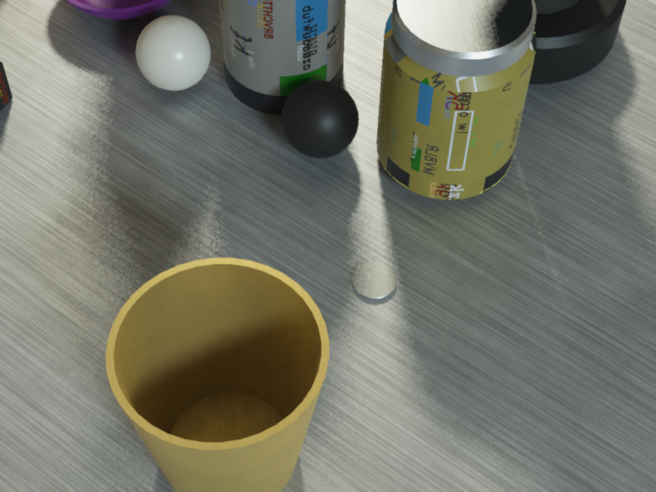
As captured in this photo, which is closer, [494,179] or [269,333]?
[269,333]

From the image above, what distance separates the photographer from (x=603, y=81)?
657mm

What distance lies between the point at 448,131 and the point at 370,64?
11.9 centimetres

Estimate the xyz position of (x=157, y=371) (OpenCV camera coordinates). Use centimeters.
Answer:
(-7.1, 5.2, 49.7)

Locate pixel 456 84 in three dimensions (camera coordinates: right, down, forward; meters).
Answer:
(0.058, -0.072, 0.536)

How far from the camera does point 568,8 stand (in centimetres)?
64.0

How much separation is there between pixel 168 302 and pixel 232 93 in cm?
19.8

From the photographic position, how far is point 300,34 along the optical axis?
593 mm

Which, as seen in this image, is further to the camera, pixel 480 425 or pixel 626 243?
pixel 626 243

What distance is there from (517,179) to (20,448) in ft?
0.914

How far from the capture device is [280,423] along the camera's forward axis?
435mm

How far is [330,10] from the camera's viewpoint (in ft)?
1.945

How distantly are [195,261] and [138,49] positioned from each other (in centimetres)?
19.3

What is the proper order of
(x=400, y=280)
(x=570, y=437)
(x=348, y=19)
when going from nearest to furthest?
(x=570, y=437), (x=400, y=280), (x=348, y=19)

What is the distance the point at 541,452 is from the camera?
1.721 feet

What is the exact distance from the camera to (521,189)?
612 mm

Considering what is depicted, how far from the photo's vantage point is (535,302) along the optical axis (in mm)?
571
